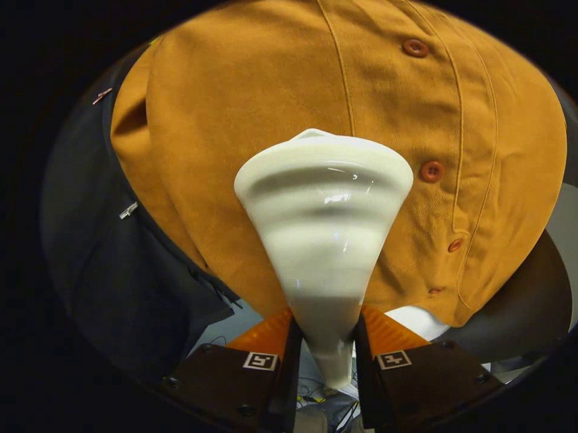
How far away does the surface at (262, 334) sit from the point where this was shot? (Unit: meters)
Approximately 0.09 m
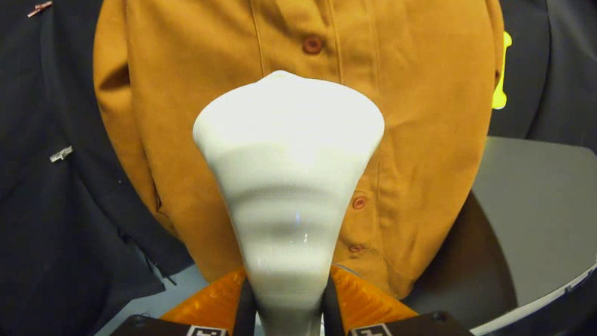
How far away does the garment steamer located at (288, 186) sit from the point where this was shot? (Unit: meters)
Approximately 0.11 m
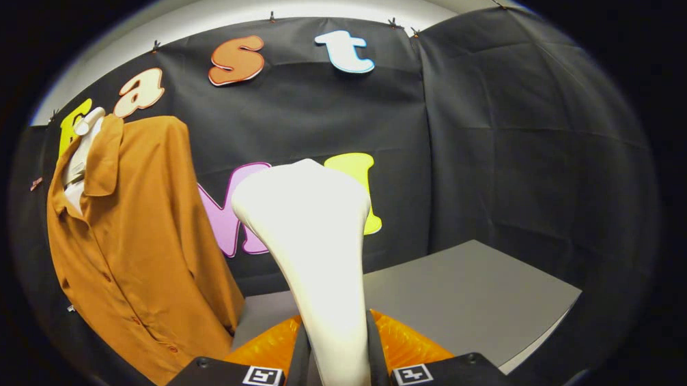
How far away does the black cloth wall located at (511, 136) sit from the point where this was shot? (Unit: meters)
Approximately 0.58 m
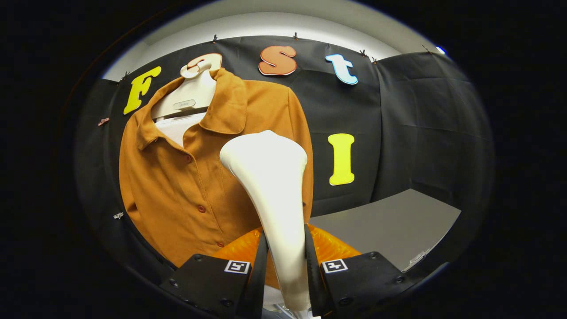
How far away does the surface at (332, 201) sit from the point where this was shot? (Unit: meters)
Approximately 0.82 m
